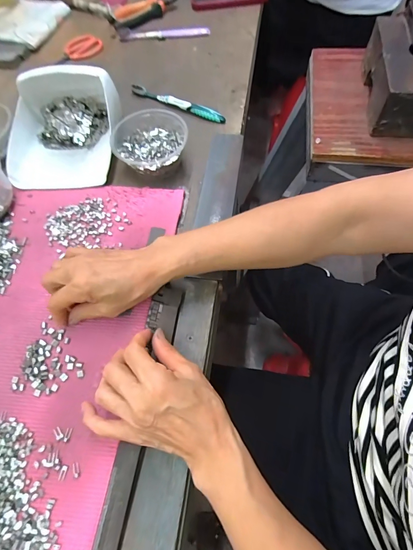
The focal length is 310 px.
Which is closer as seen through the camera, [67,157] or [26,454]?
[26,454]

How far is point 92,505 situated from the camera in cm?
28.6

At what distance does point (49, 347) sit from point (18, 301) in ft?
0.257

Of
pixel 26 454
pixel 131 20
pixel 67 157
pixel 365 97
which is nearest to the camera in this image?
pixel 26 454

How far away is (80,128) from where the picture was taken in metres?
0.483

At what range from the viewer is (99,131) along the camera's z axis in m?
0.489

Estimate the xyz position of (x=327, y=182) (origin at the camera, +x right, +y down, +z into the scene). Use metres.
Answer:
(0.221, -0.170, 0.558)

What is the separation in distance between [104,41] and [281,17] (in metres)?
0.580

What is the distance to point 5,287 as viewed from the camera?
1.272ft

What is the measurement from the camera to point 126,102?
55.5cm

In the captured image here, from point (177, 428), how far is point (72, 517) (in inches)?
5.07

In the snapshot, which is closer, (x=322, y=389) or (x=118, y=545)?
(x=118, y=545)

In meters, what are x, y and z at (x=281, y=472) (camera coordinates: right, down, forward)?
(0.094, 0.247, 0.396)

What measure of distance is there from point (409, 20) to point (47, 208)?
66.5cm

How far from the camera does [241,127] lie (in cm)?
49.6

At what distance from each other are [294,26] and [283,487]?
3.773 feet

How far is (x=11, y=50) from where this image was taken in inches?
23.97

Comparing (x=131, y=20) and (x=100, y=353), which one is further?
(x=131, y=20)

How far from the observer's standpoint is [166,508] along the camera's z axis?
29.3cm

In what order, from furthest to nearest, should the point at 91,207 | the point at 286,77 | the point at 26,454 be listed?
the point at 286,77
the point at 91,207
the point at 26,454

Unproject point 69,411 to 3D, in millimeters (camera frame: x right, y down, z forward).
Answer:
(-139, 138, 322)

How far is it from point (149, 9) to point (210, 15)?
0.430 feet

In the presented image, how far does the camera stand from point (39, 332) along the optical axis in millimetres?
357
